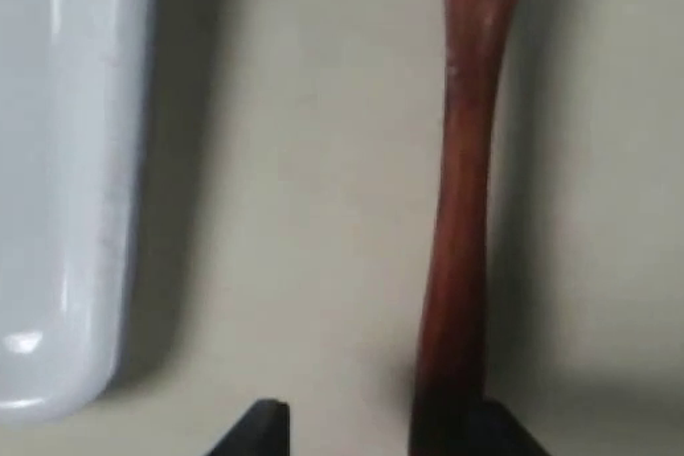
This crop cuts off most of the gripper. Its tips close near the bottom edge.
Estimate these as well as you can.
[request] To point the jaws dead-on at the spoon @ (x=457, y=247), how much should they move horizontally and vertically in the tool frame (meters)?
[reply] Shift 0.014 m right and 0.036 m up.
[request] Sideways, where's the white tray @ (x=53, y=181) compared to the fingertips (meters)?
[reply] That's 0.063 m left.
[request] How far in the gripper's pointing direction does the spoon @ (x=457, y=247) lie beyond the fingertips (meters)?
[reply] Close to 0.008 m.
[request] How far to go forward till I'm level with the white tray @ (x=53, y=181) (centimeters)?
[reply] Looks like 2.5 cm.
